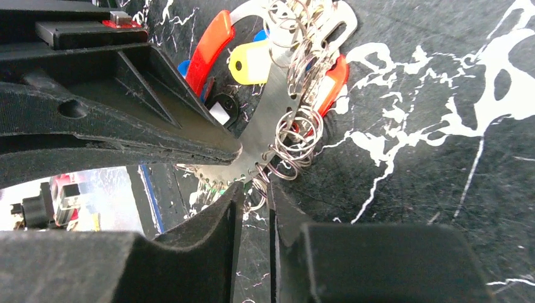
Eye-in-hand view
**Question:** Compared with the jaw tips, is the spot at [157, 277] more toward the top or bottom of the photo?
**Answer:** bottom

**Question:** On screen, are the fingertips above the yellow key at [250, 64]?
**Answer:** no

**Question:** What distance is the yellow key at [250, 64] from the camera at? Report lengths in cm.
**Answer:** approx. 15.1 cm

